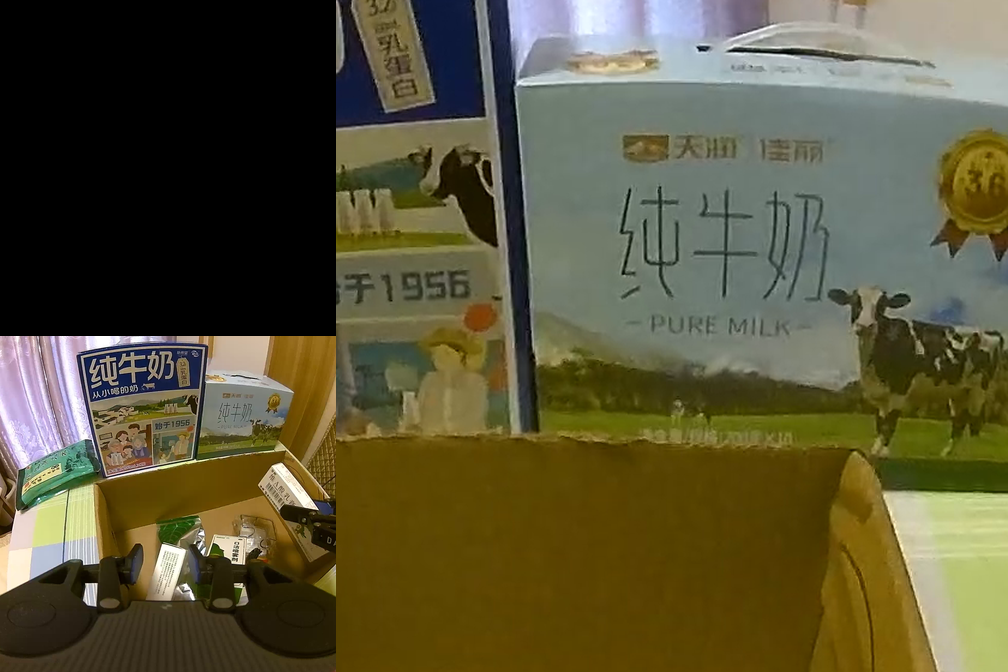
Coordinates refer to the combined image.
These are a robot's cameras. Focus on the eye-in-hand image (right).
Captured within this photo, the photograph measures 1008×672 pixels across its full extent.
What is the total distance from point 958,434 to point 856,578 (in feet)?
0.74

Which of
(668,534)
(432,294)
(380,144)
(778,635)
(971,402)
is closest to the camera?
(668,534)

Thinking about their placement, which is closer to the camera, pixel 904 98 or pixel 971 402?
pixel 904 98

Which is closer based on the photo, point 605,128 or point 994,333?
point 605,128

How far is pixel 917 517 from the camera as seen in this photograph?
43.9cm

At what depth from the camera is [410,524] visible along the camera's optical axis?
0.26 meters

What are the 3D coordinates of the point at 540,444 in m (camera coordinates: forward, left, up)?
(0.253, 0.037, -0.031)

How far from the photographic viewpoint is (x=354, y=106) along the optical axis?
0.35 metres

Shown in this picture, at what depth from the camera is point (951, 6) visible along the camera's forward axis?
2.048 ft

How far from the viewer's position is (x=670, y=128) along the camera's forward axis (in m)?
0.37

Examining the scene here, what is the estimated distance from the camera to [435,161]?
369 mm

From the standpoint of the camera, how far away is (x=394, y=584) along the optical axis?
0.906 feet

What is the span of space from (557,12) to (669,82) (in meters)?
0.98

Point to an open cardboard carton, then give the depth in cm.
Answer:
(397, 567), 27.2 cm

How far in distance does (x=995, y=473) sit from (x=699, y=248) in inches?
7.86

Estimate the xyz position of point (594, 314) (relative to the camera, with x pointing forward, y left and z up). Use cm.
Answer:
(40.4, 3.4, 0.9)

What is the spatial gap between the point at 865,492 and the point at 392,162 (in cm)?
24.1

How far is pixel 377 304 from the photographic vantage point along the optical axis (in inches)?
15.67
